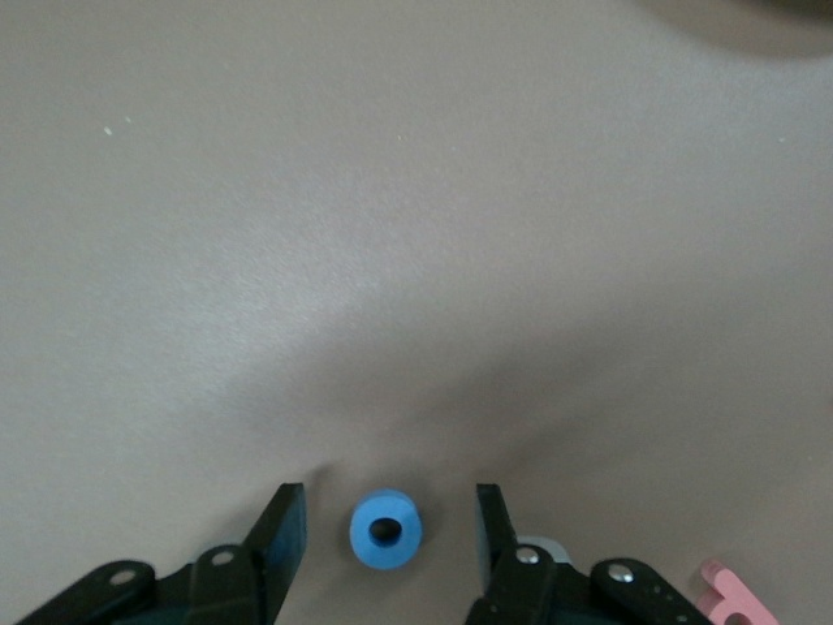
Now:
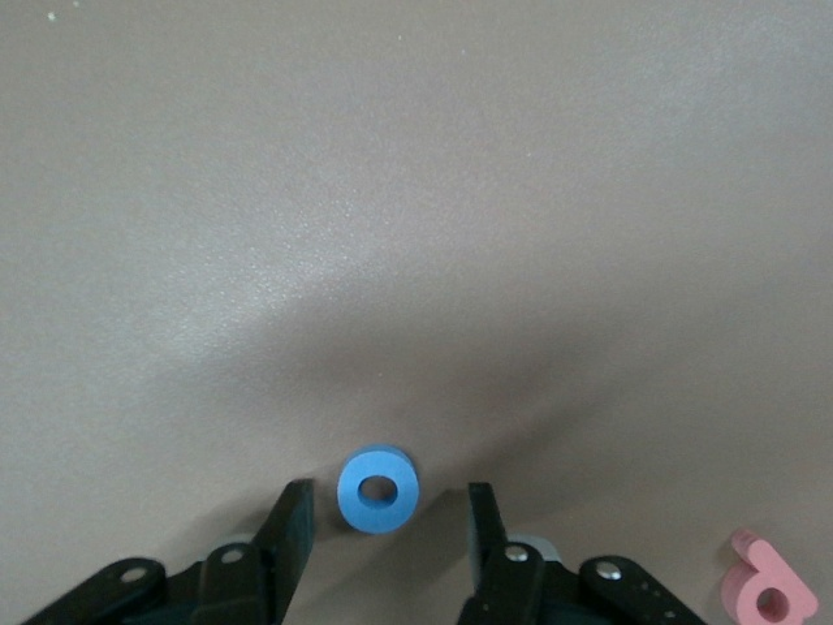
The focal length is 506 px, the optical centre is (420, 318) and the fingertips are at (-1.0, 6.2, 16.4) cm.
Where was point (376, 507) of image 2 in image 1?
[384, 546]
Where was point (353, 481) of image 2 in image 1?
[364, 522]
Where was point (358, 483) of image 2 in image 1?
[368, 525]
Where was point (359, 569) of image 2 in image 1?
[370, 604]
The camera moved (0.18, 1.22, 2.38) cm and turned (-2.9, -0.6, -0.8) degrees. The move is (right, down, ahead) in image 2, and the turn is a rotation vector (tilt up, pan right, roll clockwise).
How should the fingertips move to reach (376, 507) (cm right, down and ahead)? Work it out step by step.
In image 1: (384, 546)
Lens distortion: small
Corrected for the turn = (384, 546) rotated by (2.9, 0.6, 0.8) degrees = (387, 515)
Disparity in x = 387 - 376 = 11 px
Pixels from centre = 387 - 420 = -33 px
Depth = (focal length * move right - pixels from centre * move ahead) / disparity = (506 * 0.18 - (-33) * 2.38) / 11 = (91.08 - (-78.54)) / 11 = 169.62 / 11 = 15.4 cm
Right of the camera = (x - centre x) * depth / focal length = (376 - 420) * 15.4 / 506 = -1.3 cm
Down from the camera = (y - centre y) * depth / focal length = (507 - 318) * 15.4 / 506 = 5.8 cm
From the fingertips = (right, down, depth) - fingertips = (-1.3, 5.8, 15.4) - (-1.0, 6.2, 16.4) = (-0.3, -0.4, -1.0) cm
If I closed now, would that point be between the fingertips? yes
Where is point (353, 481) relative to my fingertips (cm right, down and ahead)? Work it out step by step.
In image 1: (364, 522)
Lens distortion: small
Corrected for the turn = (364, 522) rotated by (2.9, 0.6, 0.8) degrees = (368, 492)
Disparity in x = 368 - 353 = 15 px
Pixels from centre = 368 - 420 = -52 px
Depth = (focal length * move right - pixels from centre * move ahead) / disparity = (506 * 0.18 - (-52) * 2.38) / 15 = (91.08 - (-123.76)) / 15 = 214.84 / 15 = 14.3 cm
Right of the camera = (x - centre x) * depth / focal length = (353 - 420) * 14.3 / 506 = -1.9 cm
Down from the camera = (y - centre y) * depth / focal length = (481 - 318) * 14.3 / 506 = 4.6 cm
From the fingertips = (right, down, depth) - fingertips = (-1.9, 4.6, 14.3) - (-1.0, 6.2, 16.4) = (-0.9, -1.6, -2.1) cm
If I closed now, would that point be between the fingertips? maybe
